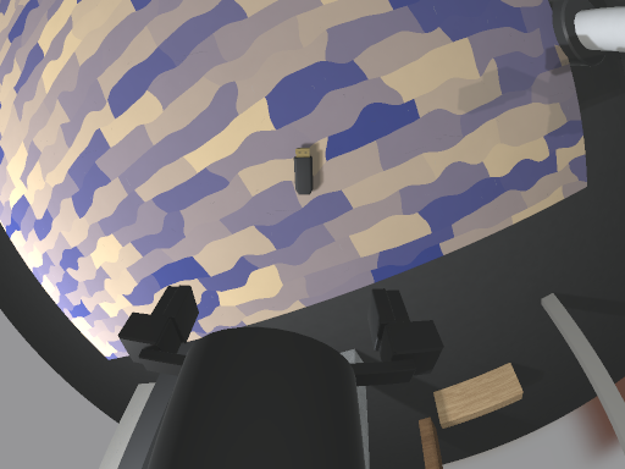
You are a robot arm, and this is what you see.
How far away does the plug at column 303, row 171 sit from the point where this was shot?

It's roughly 28.8 cm from the lens.

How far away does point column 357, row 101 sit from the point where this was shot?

It's roughly 25.8 cm from the lens.

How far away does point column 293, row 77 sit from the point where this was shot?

It's roughly 25.0 cm from the lens.

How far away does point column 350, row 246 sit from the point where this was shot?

It's roughly 33.7 cm from the lens.

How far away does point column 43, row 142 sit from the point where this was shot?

It's roughly 28.7 cm from the lens.

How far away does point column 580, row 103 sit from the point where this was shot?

It's roughly 78.6 cm from the lens.

